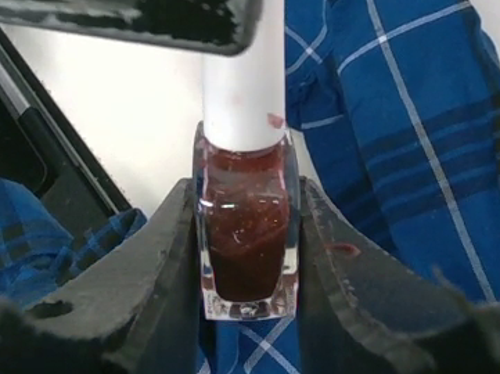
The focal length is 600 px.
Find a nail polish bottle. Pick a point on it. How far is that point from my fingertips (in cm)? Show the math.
Where the fingertips would meet: pixel (250, 190), depth ≈ 14.9 cm
Nail polish bottle: pixel (244, 151), depth ≈ 11.2 cm
Ahead = object depth - fingertip depth = 11.2 - 14.9 = -3.7 cm
Right of the fingertips ≈ -0.1 cm
Down from the fingertips ≈ -1.2 cm
Straight-line distance = sqrt(ahead^2 + right^2 + down^2) = sqrt((-3.7)^2 + (-0.1)^2 + (-1.2)^2) = 3.9 cm
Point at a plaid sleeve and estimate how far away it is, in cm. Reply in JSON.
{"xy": [416, 119], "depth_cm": 26.4}
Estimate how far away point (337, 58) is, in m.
0.296
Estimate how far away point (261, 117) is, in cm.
11.0
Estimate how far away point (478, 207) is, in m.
0.245
